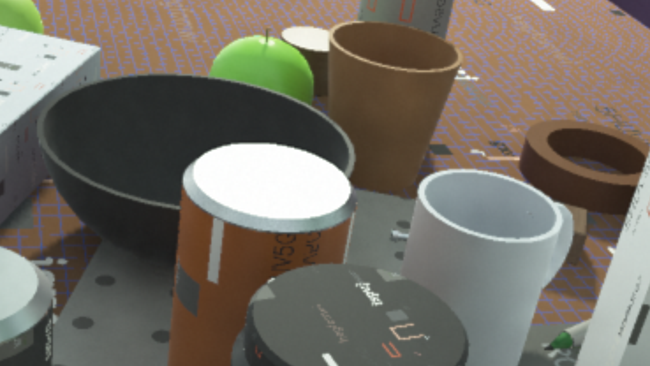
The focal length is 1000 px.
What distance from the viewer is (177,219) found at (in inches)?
19.08

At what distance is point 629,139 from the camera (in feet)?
2.488

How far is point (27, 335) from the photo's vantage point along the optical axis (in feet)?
0.915

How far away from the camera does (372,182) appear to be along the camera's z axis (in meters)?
0.668

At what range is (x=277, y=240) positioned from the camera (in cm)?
39.5

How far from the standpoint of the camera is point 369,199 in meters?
0.658

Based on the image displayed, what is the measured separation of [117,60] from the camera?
0.803 meters

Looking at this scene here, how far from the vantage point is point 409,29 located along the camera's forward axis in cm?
69.5
